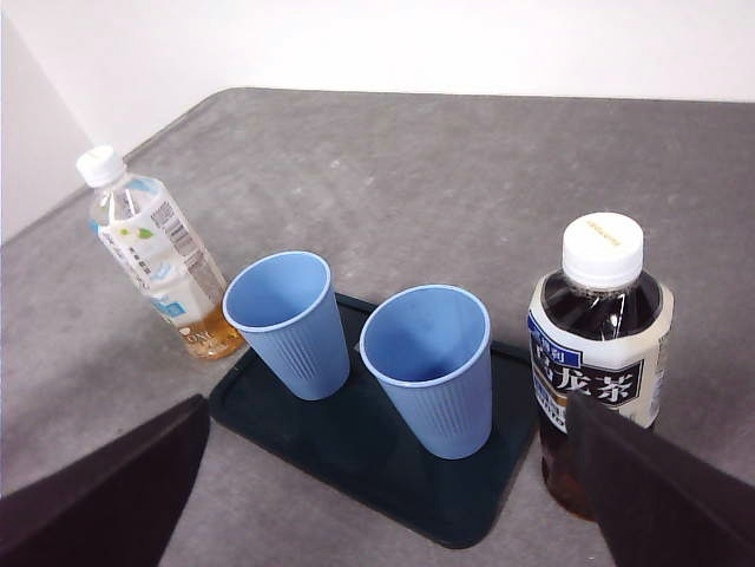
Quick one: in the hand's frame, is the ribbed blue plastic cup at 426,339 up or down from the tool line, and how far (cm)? It's 10.3 centimetres down in the gripper's frame.
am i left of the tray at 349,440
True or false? False.
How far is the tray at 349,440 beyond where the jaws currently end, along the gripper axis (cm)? About 23.3 centimetres.
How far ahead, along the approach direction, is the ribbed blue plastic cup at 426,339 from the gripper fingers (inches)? Close to 9.2 inches.
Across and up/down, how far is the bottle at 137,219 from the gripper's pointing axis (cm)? You'd move 18.9 centimetres to the left and 3.0 centimetres down.
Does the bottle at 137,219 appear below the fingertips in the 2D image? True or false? False.
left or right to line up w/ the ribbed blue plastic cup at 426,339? Hmm, right.
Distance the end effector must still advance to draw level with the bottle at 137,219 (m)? 0.289 metres in the pointing direction.
